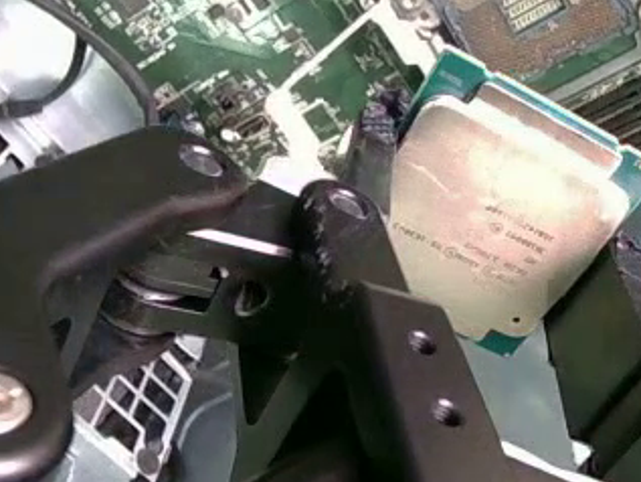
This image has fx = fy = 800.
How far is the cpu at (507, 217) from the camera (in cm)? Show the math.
True size ~ 4.2 cm
Opposite edges: (394, 152), (589, 265)
Apparent size = sqrt((589 - 394)**2 + (265 - 152)**2) = 225 px
Depth = focal length * true size / apparent size = 800 * 4.2 / 225 = 14.9 cm
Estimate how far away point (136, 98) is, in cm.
29.1
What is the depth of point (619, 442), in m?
0.123
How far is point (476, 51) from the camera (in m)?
0.286
